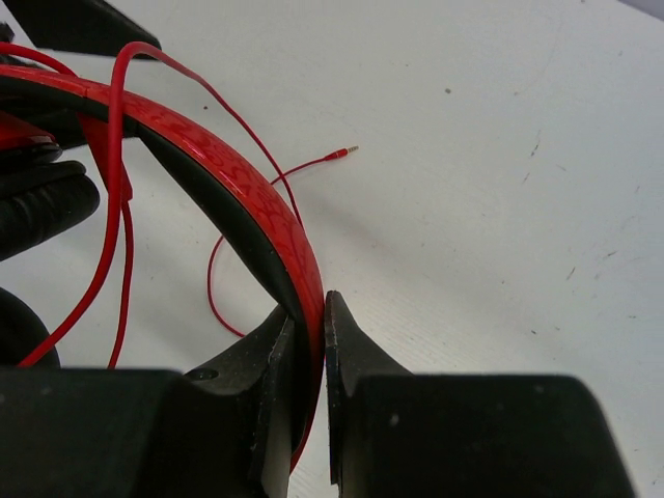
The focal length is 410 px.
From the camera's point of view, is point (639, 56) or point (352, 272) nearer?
point (352, 272)

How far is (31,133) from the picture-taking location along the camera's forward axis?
129 millimetres

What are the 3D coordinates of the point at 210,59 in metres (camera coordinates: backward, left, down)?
(-0.473, 0.143, -0.229)

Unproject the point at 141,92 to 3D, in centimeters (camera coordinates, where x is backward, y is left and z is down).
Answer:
(-46.4, 22.0, -18.7)

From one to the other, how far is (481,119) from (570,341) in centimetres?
24.0

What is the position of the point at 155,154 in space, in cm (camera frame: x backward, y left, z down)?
(-10.8, 4.7, -2.7)

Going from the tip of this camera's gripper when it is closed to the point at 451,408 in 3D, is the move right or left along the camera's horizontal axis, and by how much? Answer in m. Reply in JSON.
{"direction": "right", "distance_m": 0.016}

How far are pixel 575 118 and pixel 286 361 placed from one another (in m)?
0.459

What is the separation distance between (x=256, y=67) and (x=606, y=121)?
1.270ft

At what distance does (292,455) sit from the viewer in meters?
0.116

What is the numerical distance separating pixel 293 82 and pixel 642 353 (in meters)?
0.440

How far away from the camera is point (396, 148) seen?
42.8 cm

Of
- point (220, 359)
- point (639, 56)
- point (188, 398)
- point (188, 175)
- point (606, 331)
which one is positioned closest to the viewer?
point (188, 398)

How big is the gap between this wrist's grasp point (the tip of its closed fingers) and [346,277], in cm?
24.2

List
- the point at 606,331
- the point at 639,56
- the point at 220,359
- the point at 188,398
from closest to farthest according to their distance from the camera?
the point at 188,398 → the point at 220,359 → the point at 606,331 → the point at 639,56

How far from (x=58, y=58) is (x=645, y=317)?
0.691 m

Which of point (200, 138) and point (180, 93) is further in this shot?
point (180, 93)

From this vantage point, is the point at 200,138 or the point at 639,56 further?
the point at 639,56

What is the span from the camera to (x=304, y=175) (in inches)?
16.67

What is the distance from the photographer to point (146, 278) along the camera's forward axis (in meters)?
0.400

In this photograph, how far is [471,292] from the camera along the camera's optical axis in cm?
38.1

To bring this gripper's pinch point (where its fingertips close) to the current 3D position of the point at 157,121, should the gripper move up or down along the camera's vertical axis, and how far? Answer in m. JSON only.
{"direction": "up", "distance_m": 0.051}

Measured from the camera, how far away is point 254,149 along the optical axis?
435 mm

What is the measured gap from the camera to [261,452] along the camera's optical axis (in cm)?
6.7

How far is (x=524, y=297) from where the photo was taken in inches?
14.86

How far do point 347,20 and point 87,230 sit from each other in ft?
1.236

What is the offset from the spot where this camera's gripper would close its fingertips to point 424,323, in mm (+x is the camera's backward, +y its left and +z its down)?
(-226, -92, 46)
